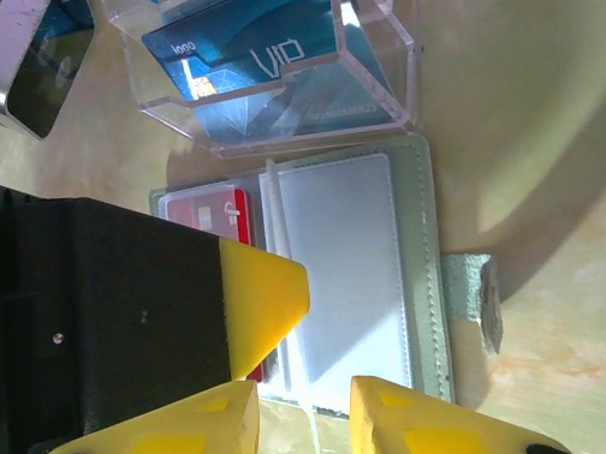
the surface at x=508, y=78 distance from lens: 143 mm.
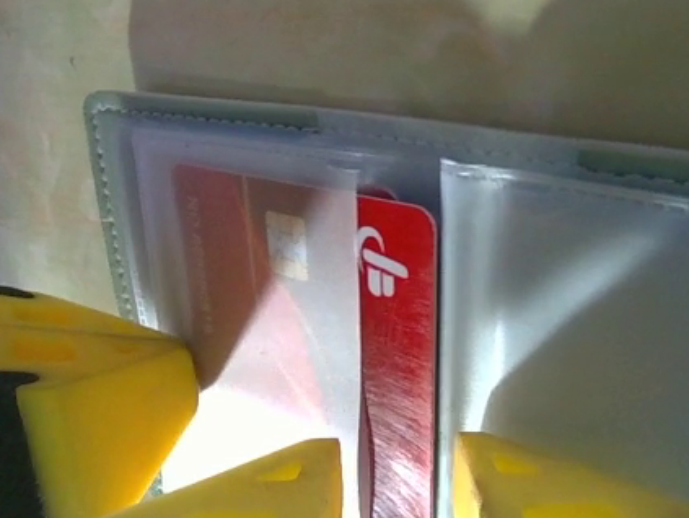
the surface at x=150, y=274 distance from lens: 138 mm.
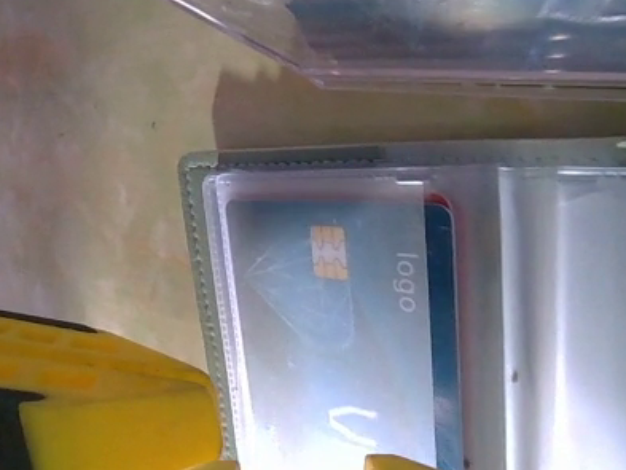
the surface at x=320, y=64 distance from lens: 126 mm.
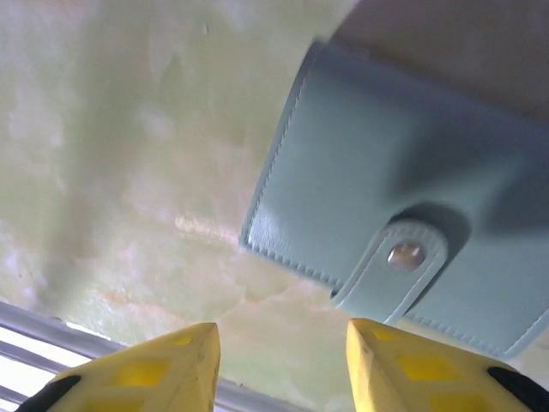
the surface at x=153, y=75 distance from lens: 128 mm.
